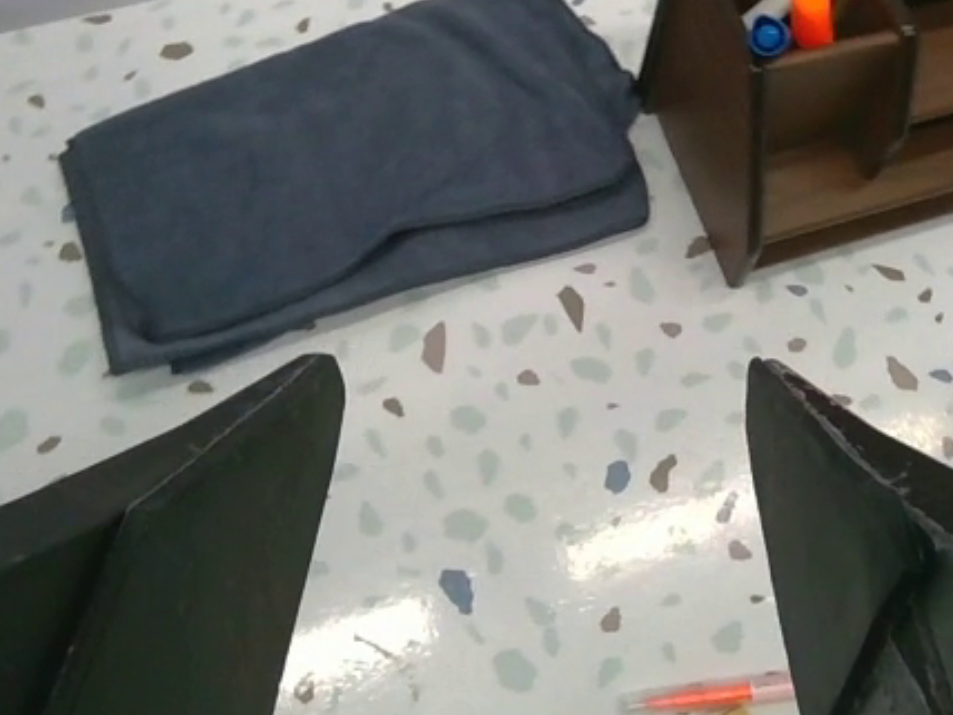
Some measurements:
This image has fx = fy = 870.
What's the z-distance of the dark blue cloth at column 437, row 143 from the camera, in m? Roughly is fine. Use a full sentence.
From where the picture was taken, the dark blue cloth at column 437, row 143 is about 0.49 metres away.

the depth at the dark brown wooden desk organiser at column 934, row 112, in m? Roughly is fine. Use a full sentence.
The dark brown wooden desk organiser at column 934, row 112 has a depth from the camera of 0.42 metres.

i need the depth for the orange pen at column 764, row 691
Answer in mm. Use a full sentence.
From the viewpoint of this photo, the orange pen at column 764, row 691 is 373 millimetres away.

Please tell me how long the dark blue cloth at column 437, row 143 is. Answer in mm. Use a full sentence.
The estimate for the length of the dark blue cloth at column 437, row 143 is 310 millimetres.

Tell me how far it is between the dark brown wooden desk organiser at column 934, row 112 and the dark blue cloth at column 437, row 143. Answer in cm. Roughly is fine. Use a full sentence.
Measured point to point, the dark brown wooden desk organiser at column 934, row 112 and the dark blue cloth at column 437, row 143 are 26 centimetres apart.

